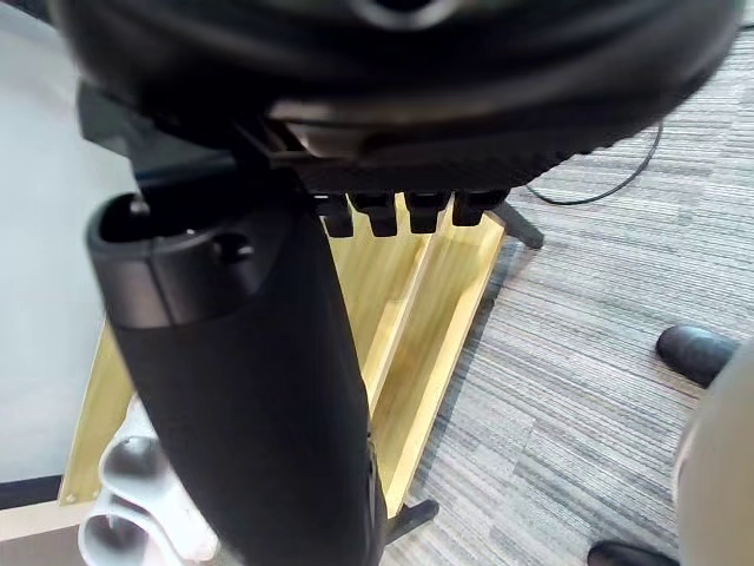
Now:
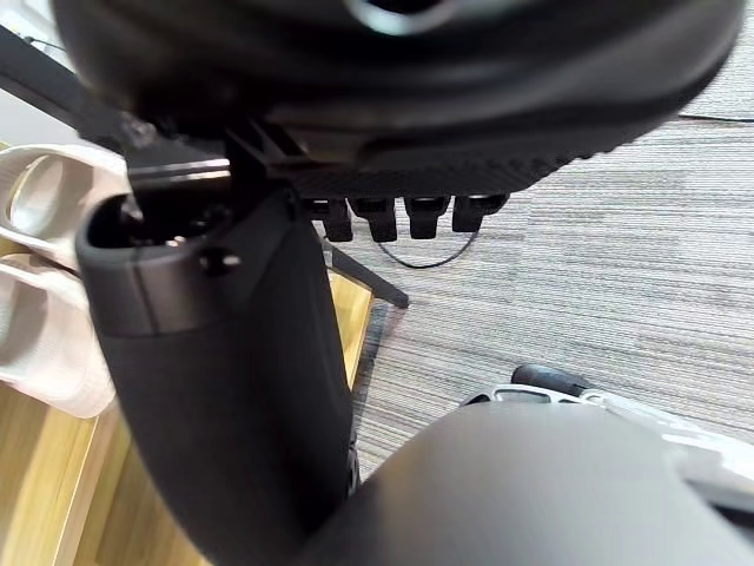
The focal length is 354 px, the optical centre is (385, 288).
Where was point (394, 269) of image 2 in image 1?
[531, 204]
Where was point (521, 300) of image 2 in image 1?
[690, 250]
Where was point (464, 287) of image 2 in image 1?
[617, 229]
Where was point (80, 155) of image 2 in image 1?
hidden
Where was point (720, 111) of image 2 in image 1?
out of view
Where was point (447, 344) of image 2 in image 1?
[582, 293]
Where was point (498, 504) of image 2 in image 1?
out of view
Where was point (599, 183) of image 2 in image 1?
out of view
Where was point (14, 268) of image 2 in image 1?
hidden
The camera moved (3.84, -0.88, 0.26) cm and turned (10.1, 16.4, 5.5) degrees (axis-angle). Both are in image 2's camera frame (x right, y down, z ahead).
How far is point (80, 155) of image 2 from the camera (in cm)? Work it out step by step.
In image 1: hidden, so can't triangulate
Depth ≈ 26.1 cm
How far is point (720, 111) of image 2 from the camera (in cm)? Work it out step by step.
In image 1: out of view, so can't triangulate
Depth ≈ 53.7 cm
